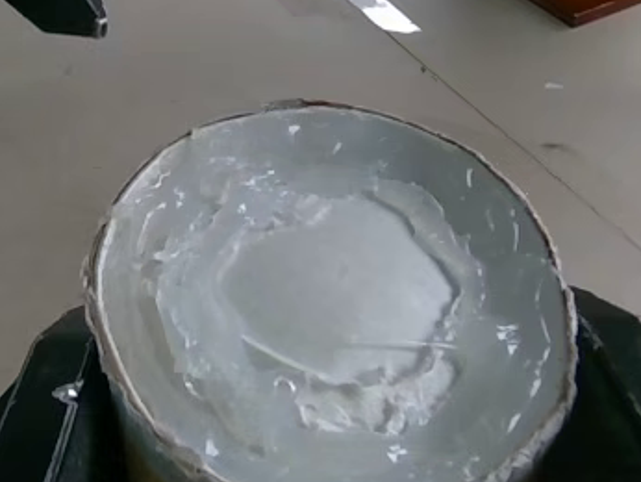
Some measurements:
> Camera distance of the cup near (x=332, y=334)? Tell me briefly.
About 7.5cm.
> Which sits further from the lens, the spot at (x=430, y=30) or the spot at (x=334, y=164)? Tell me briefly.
Probably the spot at (x=430, y=30).
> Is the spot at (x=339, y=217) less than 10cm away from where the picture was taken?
Yes.
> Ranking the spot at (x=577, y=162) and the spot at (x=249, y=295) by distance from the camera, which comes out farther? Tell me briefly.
The spot at (x=577, y=162).
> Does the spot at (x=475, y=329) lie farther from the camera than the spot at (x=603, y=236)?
No.
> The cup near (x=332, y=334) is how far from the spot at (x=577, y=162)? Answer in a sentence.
My estimate is 29.1cm.
